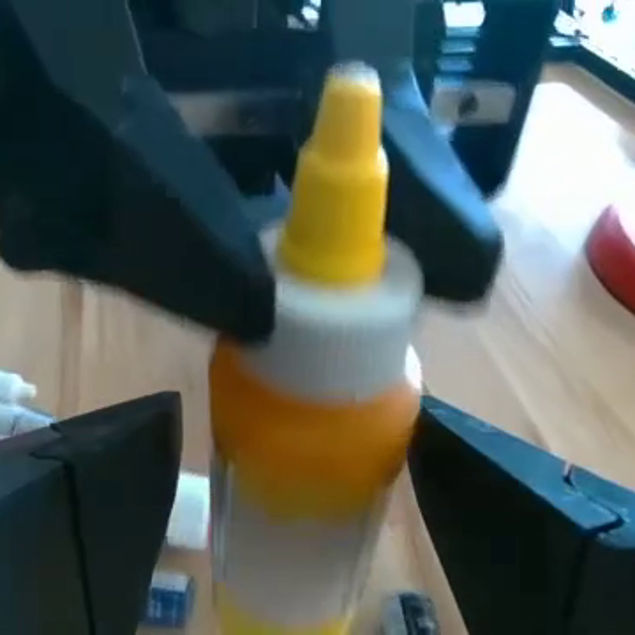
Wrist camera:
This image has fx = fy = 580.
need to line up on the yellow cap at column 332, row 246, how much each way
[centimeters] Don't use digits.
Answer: right by zero centimetres and up by four centimetres
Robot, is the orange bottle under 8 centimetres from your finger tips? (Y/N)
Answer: Y
